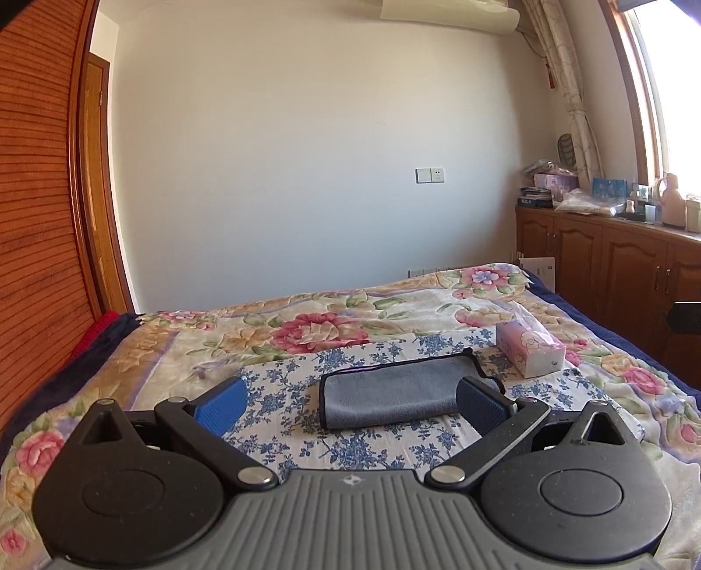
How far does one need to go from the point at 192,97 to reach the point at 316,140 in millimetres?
818

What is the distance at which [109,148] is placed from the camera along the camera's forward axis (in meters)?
1.43

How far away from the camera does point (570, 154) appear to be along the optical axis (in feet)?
5.31

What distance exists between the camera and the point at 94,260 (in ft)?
2.58

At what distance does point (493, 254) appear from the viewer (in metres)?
1.96

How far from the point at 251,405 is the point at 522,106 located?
2.26 metres

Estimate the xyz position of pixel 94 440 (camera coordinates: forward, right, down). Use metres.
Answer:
(0.067, -0.077, 0.040)

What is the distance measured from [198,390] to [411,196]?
1.57 meters

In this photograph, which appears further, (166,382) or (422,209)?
(422,209)

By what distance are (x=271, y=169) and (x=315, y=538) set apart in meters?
1.87

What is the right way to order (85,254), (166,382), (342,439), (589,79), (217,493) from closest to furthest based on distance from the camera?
(217,493) → (342,439) → (166,382) → (85,254) → (589,79)

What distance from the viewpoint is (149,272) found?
5.779ft

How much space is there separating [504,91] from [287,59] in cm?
137.3

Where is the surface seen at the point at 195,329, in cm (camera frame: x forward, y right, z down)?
(95.4, -51.2, 8.1)

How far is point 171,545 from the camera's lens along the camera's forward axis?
0.118ft

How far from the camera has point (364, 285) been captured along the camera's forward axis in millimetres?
1948

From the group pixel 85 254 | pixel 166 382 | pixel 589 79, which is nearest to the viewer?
pixel 166 382

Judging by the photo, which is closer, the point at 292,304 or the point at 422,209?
the point at 292,304

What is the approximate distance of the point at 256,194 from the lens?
171.0cm

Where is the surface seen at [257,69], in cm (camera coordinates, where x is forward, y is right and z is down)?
(146.4, -56.2, -135.0)

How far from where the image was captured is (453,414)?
478 mm

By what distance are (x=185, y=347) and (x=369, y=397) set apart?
22.88 inches

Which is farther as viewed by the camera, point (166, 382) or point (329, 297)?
point (329, 297)
